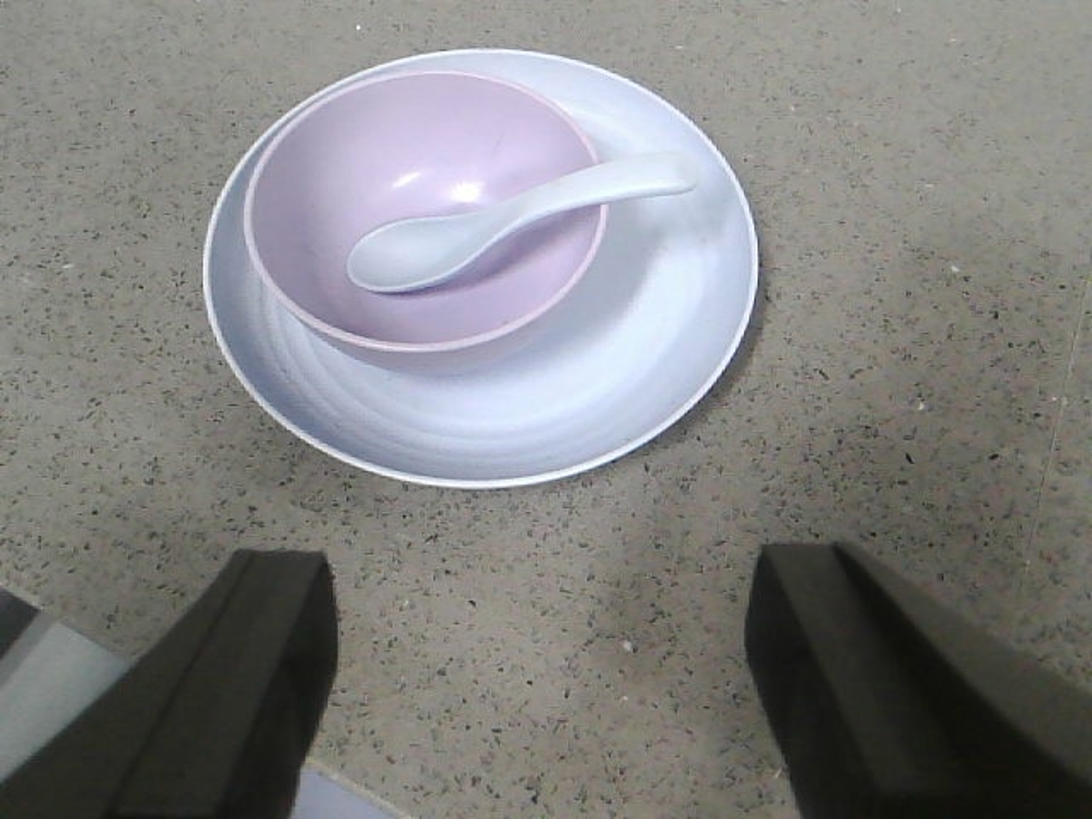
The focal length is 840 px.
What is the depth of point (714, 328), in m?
0.340
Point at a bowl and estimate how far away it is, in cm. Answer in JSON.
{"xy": [427, 144], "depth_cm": 36.8}
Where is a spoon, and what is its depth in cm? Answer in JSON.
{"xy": [412, 255], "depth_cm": 36.4}
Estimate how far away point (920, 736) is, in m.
0.084
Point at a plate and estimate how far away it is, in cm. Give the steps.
Position in the image: (645, 333)
Edges: (205, 268), (756, 268)
Size in the image = 756 - 205 = 551 px
True size ≈ 22.2 cm
Distance from the camera = focal length * true size / size in the image = 840 * 22.2 / 551 = 33.8 cm
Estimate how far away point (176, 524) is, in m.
0.317
